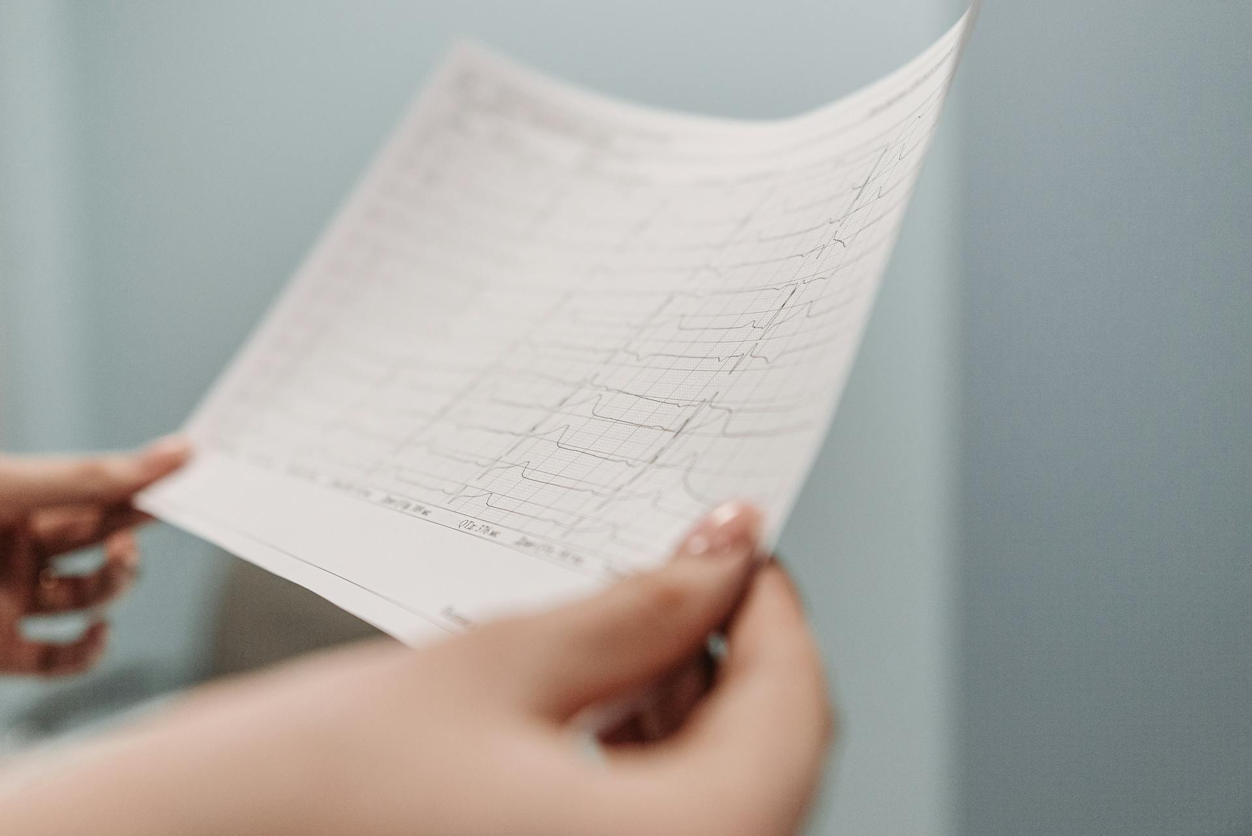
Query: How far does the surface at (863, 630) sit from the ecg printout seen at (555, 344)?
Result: 196mm
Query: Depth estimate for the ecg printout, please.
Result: 330mm
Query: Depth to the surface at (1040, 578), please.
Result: 382mm
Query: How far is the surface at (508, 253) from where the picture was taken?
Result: 395mm
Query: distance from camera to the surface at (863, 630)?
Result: 442mm
